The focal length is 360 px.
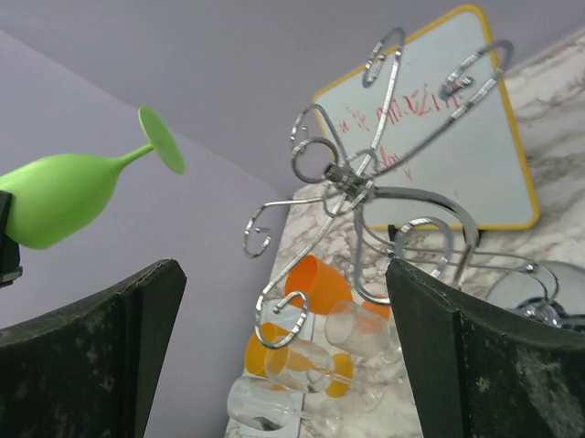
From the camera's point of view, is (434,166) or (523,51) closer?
(434,166)

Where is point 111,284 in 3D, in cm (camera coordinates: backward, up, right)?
(-81.0, -14.3, -42.0)

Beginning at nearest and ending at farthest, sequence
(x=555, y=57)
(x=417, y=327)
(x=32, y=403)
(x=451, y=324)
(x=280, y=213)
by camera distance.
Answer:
1. (x=32, y=403)
2. (x=451, y=324)
3. (x=417, y=327)
4. (x=555, y=57)
5. (x=280, y=213)

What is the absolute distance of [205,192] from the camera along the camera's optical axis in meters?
1.016

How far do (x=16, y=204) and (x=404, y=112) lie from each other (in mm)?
484

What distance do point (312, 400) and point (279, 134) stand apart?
62.9 centimetres

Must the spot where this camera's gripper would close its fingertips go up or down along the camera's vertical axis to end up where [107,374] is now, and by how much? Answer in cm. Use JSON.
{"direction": "down", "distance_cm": 2.1}

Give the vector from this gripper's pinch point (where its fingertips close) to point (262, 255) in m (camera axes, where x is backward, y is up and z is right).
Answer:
(-0.923, -0.080, -0.091)

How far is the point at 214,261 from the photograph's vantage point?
3.202ft

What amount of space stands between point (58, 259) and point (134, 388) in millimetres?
801

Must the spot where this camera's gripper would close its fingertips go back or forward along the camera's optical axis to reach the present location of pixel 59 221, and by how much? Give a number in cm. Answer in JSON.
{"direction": "forward", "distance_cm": 19.3}

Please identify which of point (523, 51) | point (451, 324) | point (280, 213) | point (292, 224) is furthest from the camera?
point (280, 213)

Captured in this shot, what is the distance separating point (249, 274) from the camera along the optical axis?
102.9 cm

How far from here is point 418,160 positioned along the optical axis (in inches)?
21.33

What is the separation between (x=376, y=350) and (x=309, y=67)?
55.9cm

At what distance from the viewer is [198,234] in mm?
971

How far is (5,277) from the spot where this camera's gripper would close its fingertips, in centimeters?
34.0

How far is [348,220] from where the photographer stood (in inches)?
32.66

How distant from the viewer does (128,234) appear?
862 mm

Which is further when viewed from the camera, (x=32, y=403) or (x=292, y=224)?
(x=292, y=224)

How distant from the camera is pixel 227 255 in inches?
39.53

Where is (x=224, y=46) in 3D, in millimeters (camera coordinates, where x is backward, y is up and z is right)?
(-735, 361, -146)

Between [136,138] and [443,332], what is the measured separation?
3.265 ft

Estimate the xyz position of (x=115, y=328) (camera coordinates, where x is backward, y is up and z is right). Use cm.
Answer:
(-9.7, -2.9, -4.9)

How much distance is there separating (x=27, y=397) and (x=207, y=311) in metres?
0.902

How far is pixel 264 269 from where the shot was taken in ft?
3.488

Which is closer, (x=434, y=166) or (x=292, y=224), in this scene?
(x=434, y=166)
